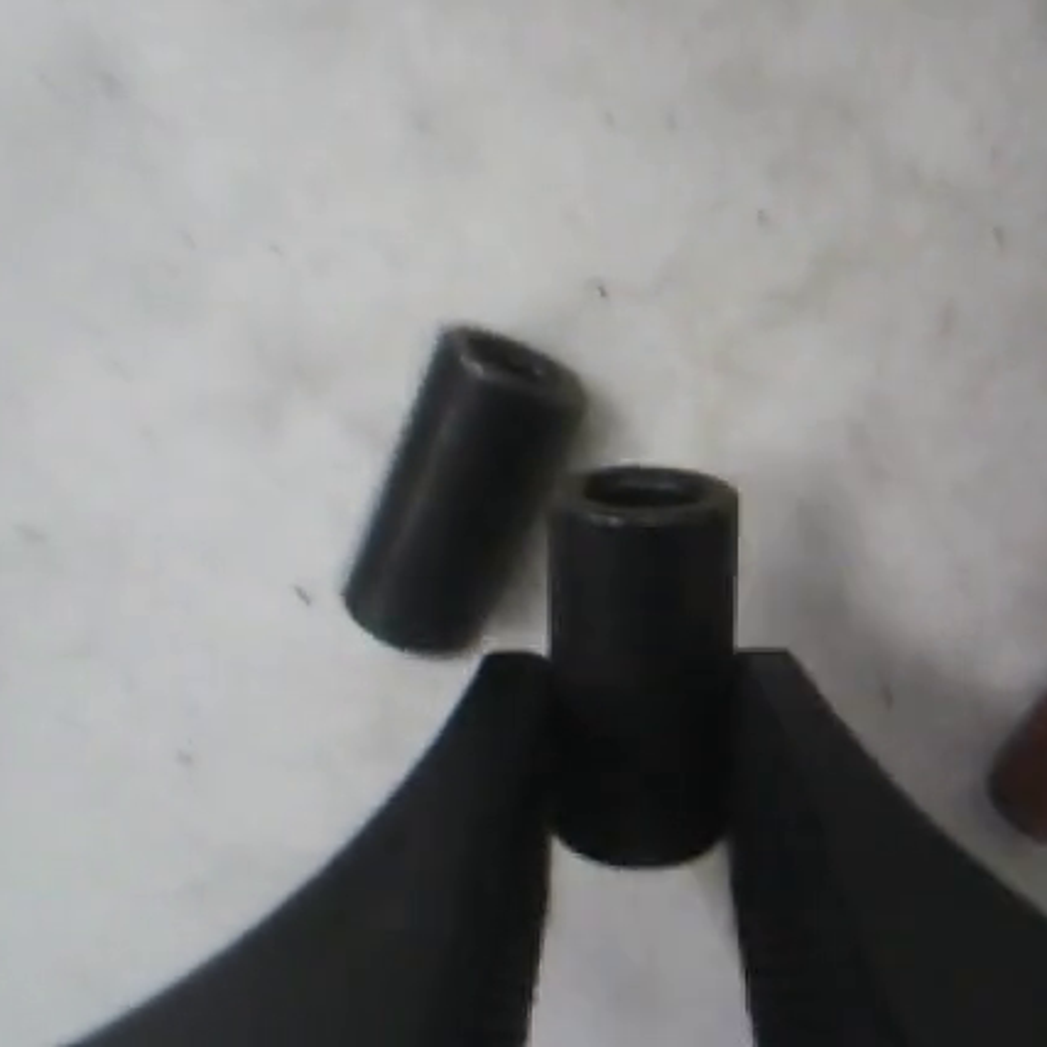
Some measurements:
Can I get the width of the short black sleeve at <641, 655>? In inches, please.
0.7 in.
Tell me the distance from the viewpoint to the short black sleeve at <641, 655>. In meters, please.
0.107 m.
